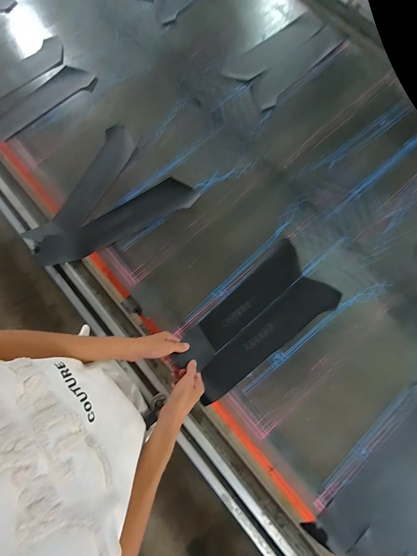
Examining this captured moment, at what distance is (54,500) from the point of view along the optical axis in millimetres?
233

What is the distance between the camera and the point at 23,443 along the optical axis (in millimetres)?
235

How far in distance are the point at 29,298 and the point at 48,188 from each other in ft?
3.16

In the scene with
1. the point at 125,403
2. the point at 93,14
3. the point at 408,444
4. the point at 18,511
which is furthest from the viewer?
the point at 93,14

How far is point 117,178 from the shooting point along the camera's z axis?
737mm

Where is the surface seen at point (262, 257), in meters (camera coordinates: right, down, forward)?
(0.147, -0.056, 0.683)

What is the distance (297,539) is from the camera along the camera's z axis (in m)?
0.53

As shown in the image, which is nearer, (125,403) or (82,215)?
(125,403)

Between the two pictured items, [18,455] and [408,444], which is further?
[408,444]

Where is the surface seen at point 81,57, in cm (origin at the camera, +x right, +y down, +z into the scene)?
(-42.6, -74.0, 84.4)

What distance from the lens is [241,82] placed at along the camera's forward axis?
0.83 m

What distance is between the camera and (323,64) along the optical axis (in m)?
0.87

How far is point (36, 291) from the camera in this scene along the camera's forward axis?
4.751ft

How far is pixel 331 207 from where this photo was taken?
0.73 m

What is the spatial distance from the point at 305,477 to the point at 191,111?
1042 mm

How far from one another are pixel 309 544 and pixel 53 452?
1.977ft

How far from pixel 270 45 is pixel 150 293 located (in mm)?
973

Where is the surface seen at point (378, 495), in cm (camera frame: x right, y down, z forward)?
(37.9, 48.6, 56.0)

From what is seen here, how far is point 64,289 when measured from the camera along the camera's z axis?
0.66 m

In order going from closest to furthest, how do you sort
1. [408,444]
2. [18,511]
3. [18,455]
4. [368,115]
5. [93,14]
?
[18,511] → [18,455] → [408,444] → [368,115] → [93,14]

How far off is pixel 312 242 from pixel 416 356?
381 mm

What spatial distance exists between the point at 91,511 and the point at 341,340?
0.60 m

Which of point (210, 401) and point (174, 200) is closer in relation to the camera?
point (210, 401)
